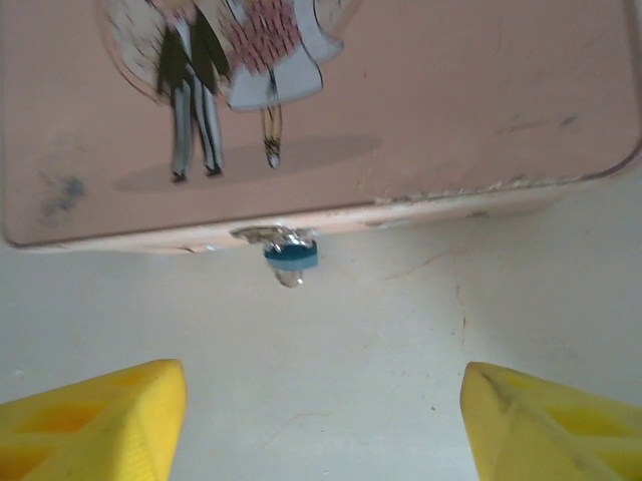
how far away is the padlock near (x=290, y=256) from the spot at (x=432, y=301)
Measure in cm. 7.5 cm
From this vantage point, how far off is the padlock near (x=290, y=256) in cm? 19.5 cm
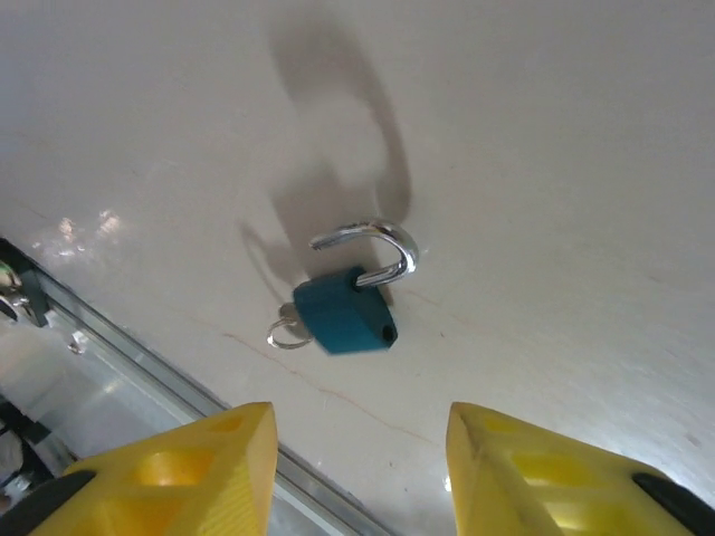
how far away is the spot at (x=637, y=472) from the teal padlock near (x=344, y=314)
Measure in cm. 7.4 cm
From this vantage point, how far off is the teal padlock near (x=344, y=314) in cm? 12.0 cm
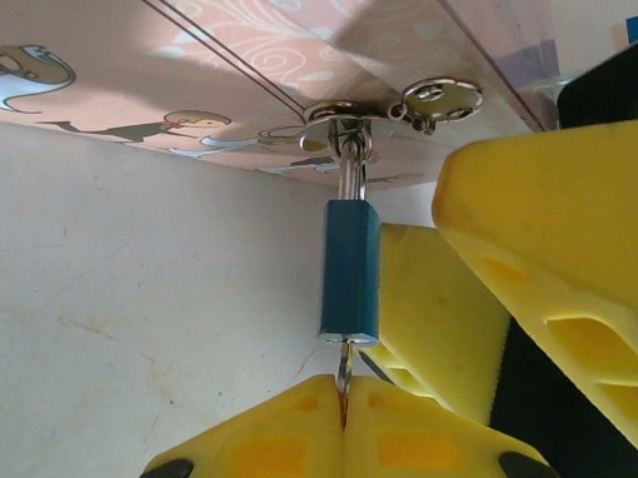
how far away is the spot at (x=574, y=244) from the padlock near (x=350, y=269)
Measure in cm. 3.6 cm
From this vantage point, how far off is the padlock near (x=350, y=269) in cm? 8.6 cm
